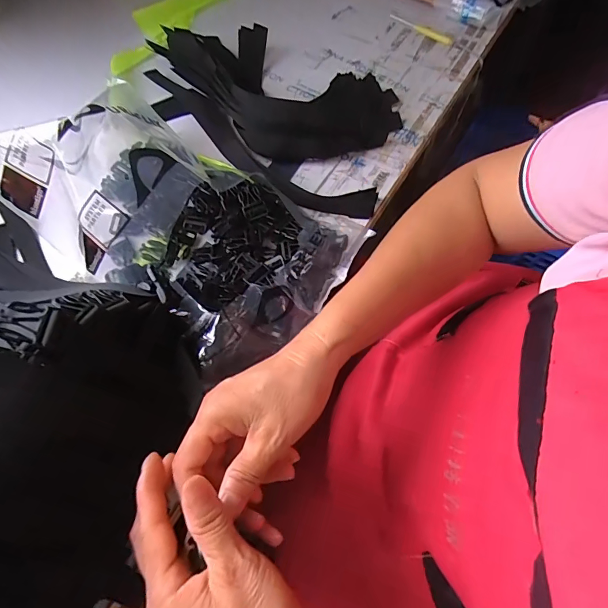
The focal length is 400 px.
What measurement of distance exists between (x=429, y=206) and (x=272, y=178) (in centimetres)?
22.7

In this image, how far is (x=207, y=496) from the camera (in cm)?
23.2

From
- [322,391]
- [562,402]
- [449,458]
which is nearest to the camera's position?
[562,402]

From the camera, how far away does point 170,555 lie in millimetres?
227

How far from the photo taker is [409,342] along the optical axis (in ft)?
1.457

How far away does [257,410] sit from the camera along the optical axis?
25.6 centimetres

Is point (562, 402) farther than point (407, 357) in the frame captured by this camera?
No

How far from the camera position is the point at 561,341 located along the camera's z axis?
22.6 centimetres

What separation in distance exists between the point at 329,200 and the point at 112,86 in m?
0.321

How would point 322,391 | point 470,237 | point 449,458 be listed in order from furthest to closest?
1. point 470,237
2. point 449,458
3. point 322,391

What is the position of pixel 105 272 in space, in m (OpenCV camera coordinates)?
(-0.241, -0.039, 0.482)

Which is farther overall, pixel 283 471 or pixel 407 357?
pixel 407 357

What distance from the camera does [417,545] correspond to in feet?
1.068

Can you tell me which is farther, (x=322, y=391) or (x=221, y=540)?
(x=322, y=391)

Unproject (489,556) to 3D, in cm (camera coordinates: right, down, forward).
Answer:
(12.3, 16.7, 26.3)

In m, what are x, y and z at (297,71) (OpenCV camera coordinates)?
(-0.010, -0.375, 0.641)

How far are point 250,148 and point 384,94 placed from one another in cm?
22.2

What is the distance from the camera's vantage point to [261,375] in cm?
26.6

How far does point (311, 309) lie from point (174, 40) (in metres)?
0.512

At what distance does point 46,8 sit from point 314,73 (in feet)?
1.773

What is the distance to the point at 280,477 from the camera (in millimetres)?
282

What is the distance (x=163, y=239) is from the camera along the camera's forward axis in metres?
0.502

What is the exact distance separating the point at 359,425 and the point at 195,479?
242mm
